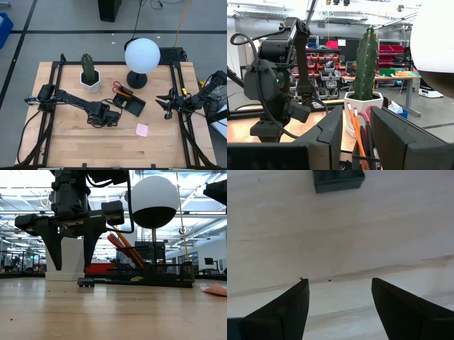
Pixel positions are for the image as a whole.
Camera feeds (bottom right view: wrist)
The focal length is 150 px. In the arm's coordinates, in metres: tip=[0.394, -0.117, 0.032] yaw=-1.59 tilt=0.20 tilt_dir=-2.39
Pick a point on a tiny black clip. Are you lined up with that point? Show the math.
Tiny black clip: pixel (338, 180)
Where the gripper would land: (331, 260)
Error right in the image ≈ 0.002 m
Error up in the image ≈ 0.065 m
Image right, in the arm's axes = (cos(yaw), sin(yaw)) = (cos(-1.59), sin(-1.59)) = (-0.019, -1.000)
Image up, in the arm's axes = (-sin(yaw), cos(yaw)) = (1.000, -0.019)
Move = error right * image right + error up * image up = 0.002 * (-0.019, -1.000) + 0.065 * (1.000, -0.019) = (0.065, -0.003) m
Goal = tip + move = (0.394, -0.117) + (0.065, -0.003) = (0.459, -0.120) m
Length of the move = sqrt(0.065^2 + (-0.003)^2) = 0.065 m
Lined up (within 0.02 m)? 0.065 >= 0.02, so no
